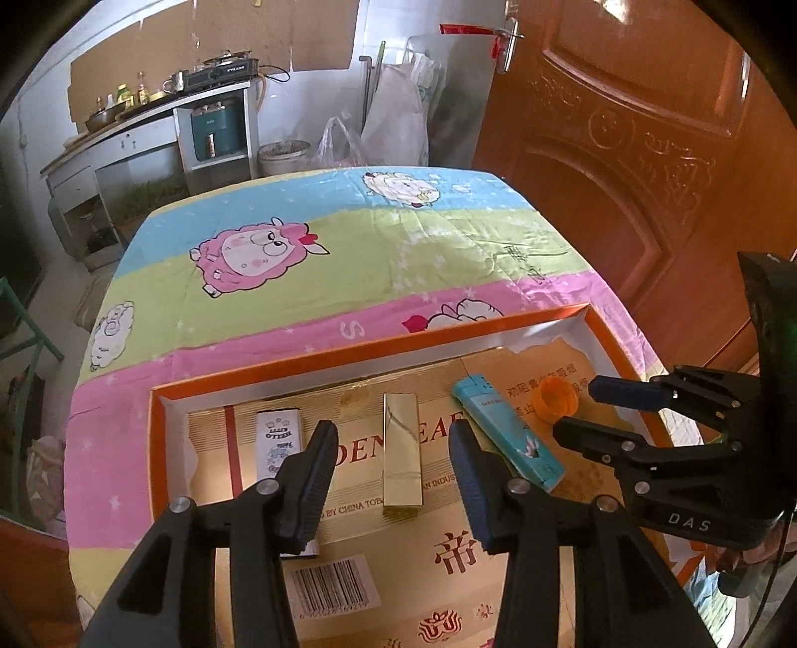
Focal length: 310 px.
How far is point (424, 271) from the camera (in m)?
0.247
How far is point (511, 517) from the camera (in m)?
0.069
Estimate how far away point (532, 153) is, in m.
0.582
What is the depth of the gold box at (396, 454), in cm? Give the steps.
Real size ≈ 1.7 cm
Endpoints: (383, 455), (420, 454)
Size in the image = √((420 − 383)² + (455 − 454)²) = 37 px
Distance = focal length × real size ÷ size in the image = 310 × 1.7 ÷ 37 = 14.2 cm
